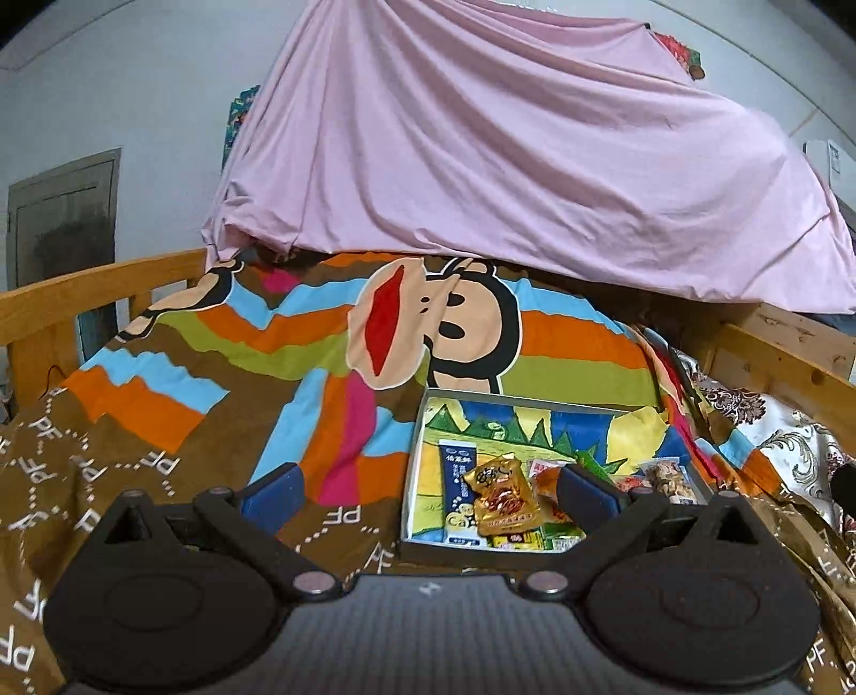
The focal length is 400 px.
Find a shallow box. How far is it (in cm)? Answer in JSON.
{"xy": [414, 455], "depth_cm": 40.0}
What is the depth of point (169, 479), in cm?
26.3
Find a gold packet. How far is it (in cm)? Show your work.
Position in the image: (501, 497)
Opposite edges: (473, 504), (532, 489)
Apparent size = sqrt((532 - 473)^2 + (504 - 489)^2) = 61 px
Actual size ≈ 5.8 cm
Distance = focal length * actual size / apparent size = 400 * 5.8 / 61 = 38.0 cm
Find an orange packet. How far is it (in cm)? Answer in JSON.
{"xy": [545, 479], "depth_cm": 39.0}
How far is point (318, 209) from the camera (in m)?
0.776
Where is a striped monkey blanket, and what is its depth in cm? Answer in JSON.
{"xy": [481, 326], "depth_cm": 60.3}
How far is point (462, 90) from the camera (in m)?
0.679
